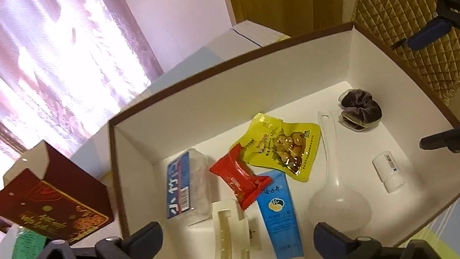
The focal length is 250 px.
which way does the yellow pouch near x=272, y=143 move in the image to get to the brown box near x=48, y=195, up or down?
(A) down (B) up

(A)

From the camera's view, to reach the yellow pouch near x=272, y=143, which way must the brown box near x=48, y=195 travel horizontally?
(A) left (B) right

(B)

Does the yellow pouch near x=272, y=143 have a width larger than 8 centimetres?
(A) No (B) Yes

(A)

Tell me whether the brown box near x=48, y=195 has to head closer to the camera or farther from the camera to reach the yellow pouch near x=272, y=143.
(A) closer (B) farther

(B)

